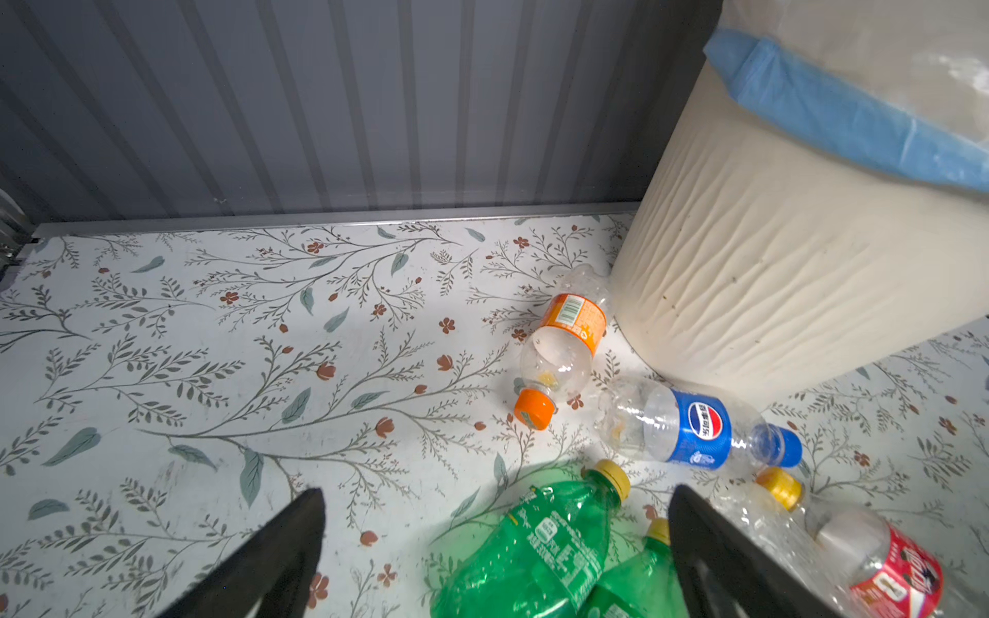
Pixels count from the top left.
Operator: gripper moves left: farther from the green bottle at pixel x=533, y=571? Yes or no?
Robot: Yes
Operator: Looking at the picture, are the fingertips to the right or to the left of the orange cap at pixel x=533, y=406?
Robot: Left
Operator: In the image, should the green bottle move up or down to reach the orange cap at pixel x=533, y=406?
Robot: Up
